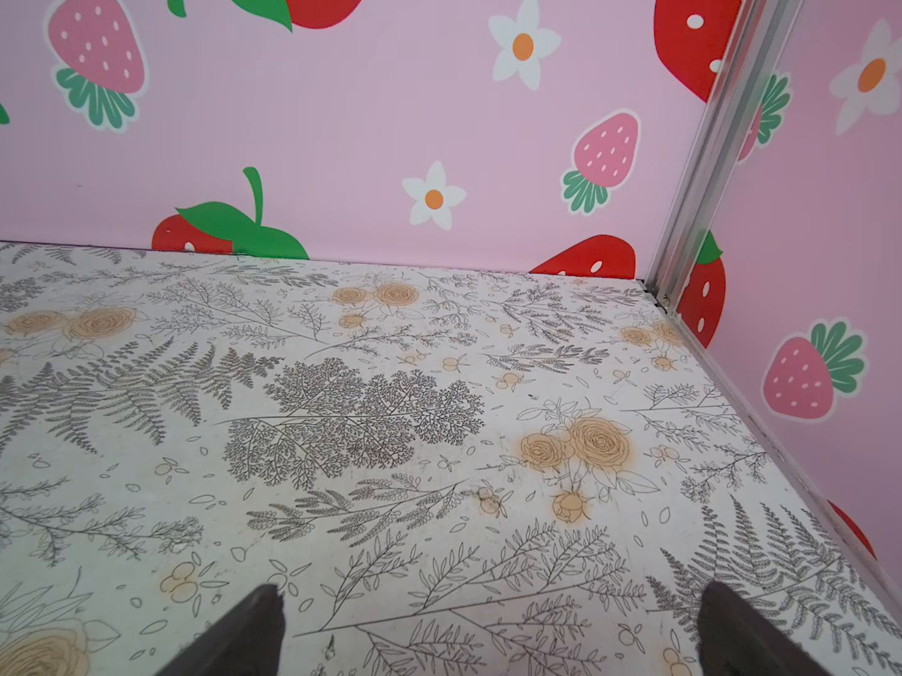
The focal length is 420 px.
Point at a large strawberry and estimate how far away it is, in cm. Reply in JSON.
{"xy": [101, 74], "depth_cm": 35.0}
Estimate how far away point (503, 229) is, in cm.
46.0
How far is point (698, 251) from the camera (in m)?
0.465
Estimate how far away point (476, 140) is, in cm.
40.8
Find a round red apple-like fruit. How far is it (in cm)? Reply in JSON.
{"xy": [176, 237], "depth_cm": 43.0}
